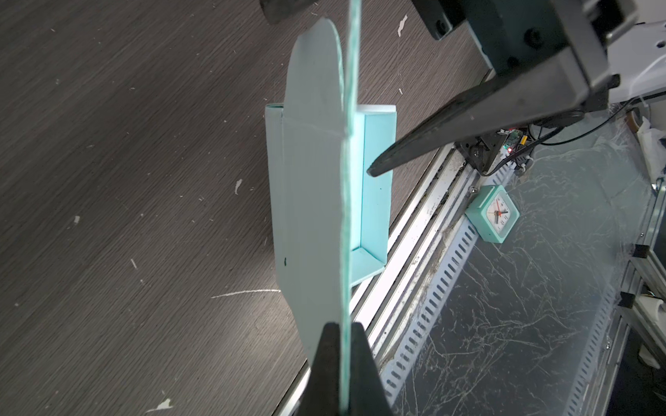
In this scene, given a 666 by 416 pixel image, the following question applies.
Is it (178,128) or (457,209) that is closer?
(178,128)

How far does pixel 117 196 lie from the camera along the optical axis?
0.810ft

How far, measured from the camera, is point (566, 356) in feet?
1.531

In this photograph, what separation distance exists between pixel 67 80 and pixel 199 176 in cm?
12.9

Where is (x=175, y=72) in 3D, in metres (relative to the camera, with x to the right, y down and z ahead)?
(-0.158, -0.128, 0.260)

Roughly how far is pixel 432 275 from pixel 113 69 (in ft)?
1.387

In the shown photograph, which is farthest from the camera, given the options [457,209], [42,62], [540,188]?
[540,188]

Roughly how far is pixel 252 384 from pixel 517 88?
0.331m

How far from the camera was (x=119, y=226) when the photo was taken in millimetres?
248

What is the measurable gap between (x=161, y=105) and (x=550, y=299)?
2.080 ft

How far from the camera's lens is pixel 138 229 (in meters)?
0.253

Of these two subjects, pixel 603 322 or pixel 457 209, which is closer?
pixel 457 209

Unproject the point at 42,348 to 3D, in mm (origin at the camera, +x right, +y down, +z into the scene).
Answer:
(-240, 107, 232)

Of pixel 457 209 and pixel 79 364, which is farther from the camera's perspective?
pixel 457 209

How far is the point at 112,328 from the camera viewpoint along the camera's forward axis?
249 mm

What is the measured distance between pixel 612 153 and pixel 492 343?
48.0 centimetres

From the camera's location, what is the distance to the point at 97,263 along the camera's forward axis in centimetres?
24.3

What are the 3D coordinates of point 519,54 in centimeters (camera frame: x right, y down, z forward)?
(7.7, -5.9, 10.1)

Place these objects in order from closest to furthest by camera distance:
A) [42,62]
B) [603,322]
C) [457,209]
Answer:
[42,62], [457,209], [603,322]

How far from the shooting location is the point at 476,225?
1.261ft

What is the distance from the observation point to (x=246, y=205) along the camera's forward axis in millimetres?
286

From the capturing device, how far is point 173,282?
264mm

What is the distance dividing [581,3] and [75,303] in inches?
14.63
